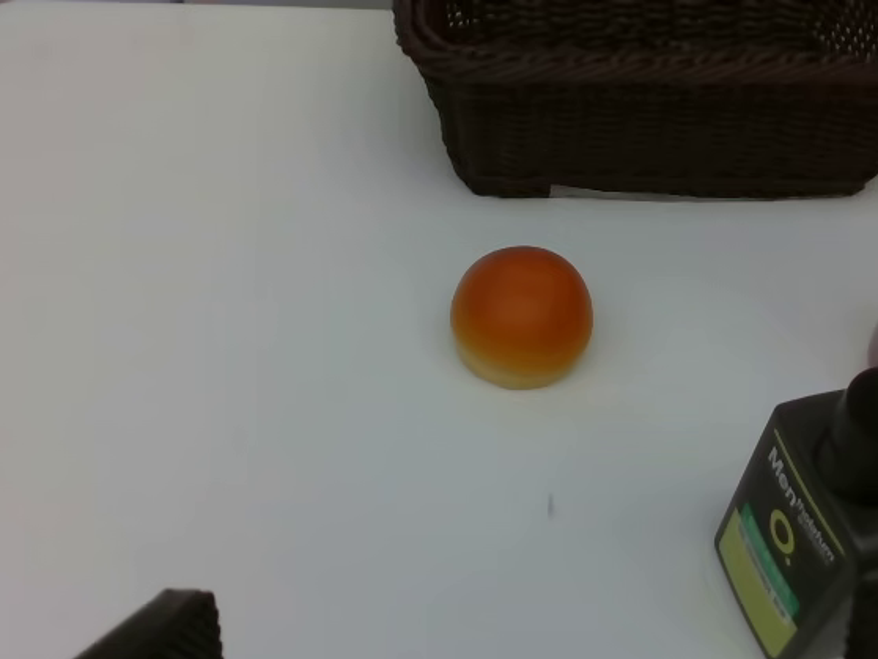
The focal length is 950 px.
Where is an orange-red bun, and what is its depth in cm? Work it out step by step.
Position in the image: (523, 315)
Endpoints: (450, 317), (592, 317)
Size in the image = 592 - 450 = 142 px
Physical size: about 6.5 cm
Depth = focal length * physical size / size in the image = 950 * 6.5 / 142 = 43.5 cm
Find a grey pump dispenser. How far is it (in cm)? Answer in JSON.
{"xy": [836, 544], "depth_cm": 30.6}
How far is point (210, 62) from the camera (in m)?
0.592
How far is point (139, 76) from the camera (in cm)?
58.0
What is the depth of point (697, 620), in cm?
38.6
